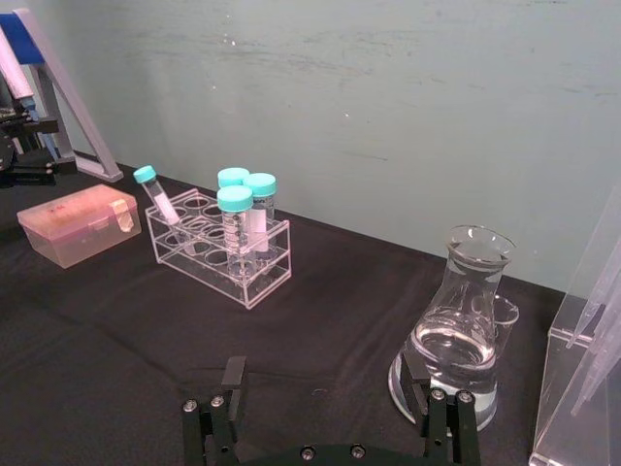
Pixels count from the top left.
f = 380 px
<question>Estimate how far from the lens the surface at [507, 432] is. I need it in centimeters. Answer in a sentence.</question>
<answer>The picture puts the surface at [507, 432] at a depth of 29.3 cm.</answer>
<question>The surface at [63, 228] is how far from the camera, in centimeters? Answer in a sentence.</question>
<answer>The distance from the camera to the surface at [63, 228] is 45.4 cm.</answer>
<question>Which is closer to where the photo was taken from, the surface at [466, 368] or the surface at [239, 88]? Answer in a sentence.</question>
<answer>Out of the surface at [466, 368] and the surface at [239, 88], closest to the camera is the surface at [466, 368].</answer>
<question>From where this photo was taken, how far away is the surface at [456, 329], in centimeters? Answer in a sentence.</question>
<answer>From the lens, the surface at [456, 329] is about 25.4 cm away.</answer>
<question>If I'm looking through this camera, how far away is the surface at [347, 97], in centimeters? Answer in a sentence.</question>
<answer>The surface at [347, 97] is at a depth of 84.7 cm.</answer>
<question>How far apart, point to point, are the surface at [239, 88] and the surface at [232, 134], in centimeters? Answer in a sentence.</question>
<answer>The surface at [239, 88] and the surface at [232, 134] sit about 13.5 cm from each other.</answer>
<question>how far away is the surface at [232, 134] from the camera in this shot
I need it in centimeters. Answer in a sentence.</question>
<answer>From the viewpoint of this photo, the surface at [232, 134] is 107.9 cm away.</answer>
